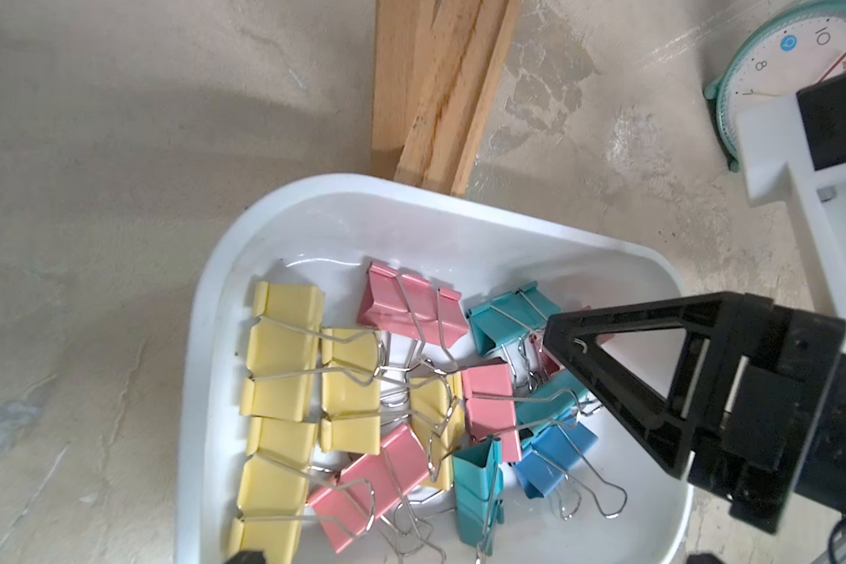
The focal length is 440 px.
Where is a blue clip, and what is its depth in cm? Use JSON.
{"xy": [514, 315], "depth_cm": 23.3}
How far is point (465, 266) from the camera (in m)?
0.214
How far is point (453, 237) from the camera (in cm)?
17.9
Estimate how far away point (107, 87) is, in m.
0.154
